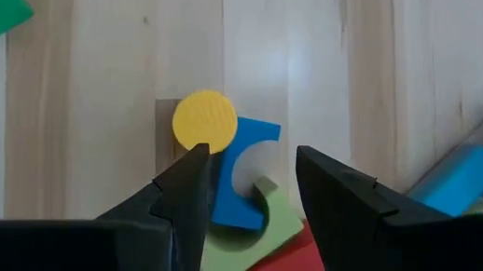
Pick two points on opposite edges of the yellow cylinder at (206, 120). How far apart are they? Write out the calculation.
Physical span ≈ 2.9 cm
Edge pixels: (173, 115), (237, 125)
Span in the image = √((237 - 173)² + (125 - 115)²) = 65 px
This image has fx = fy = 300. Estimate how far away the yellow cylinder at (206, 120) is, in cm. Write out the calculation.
Depth = focal length · physical span / span in the image = 300 · 2.9 / 65 = 13.4 cm
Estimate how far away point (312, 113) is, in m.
0.205
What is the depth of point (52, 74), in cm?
18.5
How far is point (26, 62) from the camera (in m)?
0.184
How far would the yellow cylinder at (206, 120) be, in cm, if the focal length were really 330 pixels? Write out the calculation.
Depth = focal length · physical span / span in the image = 330 · 2.9 / 65 = 14.7 cm
